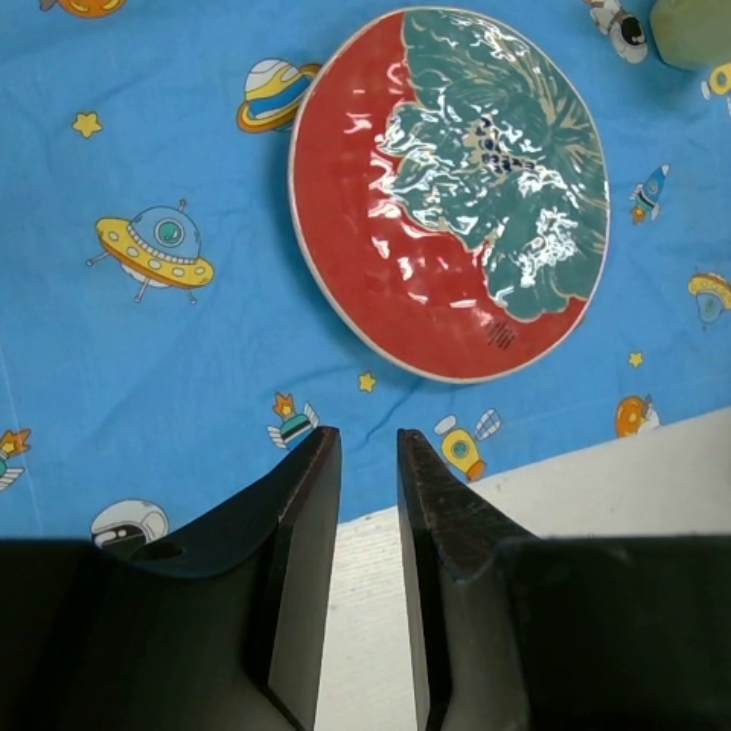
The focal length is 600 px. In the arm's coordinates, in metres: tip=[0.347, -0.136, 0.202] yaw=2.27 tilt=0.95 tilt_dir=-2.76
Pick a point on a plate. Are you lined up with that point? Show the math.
Plate: at (450, 197)
Where the gripper would land, going straight down: (239, 404)
Offset right in the picture ≈ 0.123 m
Offset up in the picture ≈ 0.123 m
Picture right, in the arm's axes = (cos(yaw), sin(yaw)) = (cos(2.27), sin(2.27)) = (-0.644, 0.765)
Picture up, in the arm's axes = (-sin(yaw), cos(yaw)) = (-0.765, -0.644)
Move = offset right × picture right + offset up × picture up = 0.123 × (-0.644, 0.765) + 0.123 × (-0.765, -0.644) = (-0.173, 0.015) m
Target = tip + move = (0.347, -0.136) + (-0.173, 0.015) = (0.174, -0.121) m
Distance to move = √((-0.173)² + 0.015²) = 0.174 m
Lined up (within 0.02 m)? 0.174 ≥ 0.02, so no
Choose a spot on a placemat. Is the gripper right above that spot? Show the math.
Placemat: at (76, 133)
Where the gripper would land, going straight down: (239, 404)
Offset right in the picture ≈ -0.078 m
Offset up in the picture ≈ 0.134 m
Picture right, in the arm's axes = (cos(yaw), sin(yaw)) = (cos(2.27), sin(2.27)) = (-0.644, 0.765)
Picture up, in the arm's axes = (-sin(yaw), cos(yaw)) = (-0.765, -0.644)
Move = offset right × picture right + offset up × picture up = -0.078 × (-0.644, 0.765) + 0.134 × (-0.765, -0.644) = (-0.052, -0.146) m
Target = tip + move = (0.347, -0.136) + (-0.052, -0.146) = (0.295, -0.282) m
Distance to move = √((-0.052)² + (-0.146)²) = 0.155 m
Lined up (within 0.02 m)? 0.155 ≥ 0.02, so no
